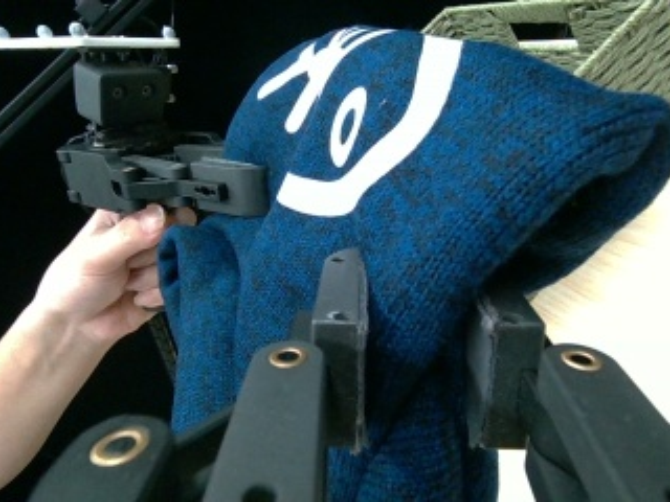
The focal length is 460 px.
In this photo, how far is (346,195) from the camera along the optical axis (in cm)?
10.3

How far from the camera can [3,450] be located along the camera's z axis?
1.044ft

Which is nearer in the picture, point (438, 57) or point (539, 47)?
point (438, 57)

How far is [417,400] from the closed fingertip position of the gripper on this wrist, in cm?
3.5

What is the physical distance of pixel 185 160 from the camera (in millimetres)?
261

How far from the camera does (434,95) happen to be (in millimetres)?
87

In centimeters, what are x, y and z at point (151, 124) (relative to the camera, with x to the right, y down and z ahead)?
(-10.9, -7.6, 27.8)

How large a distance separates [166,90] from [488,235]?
257 mm

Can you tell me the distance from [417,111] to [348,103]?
2.9 cm

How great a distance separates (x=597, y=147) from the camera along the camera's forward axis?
0.214 feet

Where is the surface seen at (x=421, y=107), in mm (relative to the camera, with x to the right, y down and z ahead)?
(17, -28, 89)

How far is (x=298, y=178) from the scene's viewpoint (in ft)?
0.440

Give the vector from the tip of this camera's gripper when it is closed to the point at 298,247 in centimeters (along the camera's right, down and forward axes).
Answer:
(-2.5, -0.7, 0.6)

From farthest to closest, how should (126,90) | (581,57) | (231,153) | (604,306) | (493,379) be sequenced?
(581,57), (604,306), (126,90), (231,153), (493,379)

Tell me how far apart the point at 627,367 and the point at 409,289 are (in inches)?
10.44

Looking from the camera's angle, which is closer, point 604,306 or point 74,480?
point 74,480

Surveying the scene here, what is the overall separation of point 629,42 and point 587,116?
0.302m

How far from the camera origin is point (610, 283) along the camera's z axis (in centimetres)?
31.2

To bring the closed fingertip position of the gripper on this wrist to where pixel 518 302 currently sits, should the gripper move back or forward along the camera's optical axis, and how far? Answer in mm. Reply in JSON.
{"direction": "back", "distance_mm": 36}

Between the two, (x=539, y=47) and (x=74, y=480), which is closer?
(x=74, y=480)

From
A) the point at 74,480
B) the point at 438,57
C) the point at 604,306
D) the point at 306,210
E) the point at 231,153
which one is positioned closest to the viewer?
the point at 74,480

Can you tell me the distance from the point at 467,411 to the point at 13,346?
30.7 cm

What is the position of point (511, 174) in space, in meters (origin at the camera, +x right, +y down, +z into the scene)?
(0.027, -0.012, 0.068)

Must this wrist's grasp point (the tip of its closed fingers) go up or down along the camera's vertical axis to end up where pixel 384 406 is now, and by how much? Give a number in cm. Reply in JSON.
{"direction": "down", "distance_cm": 2.2}

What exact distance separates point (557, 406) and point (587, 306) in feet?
0.968

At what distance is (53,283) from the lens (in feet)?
0.872

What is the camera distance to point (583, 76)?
289mm
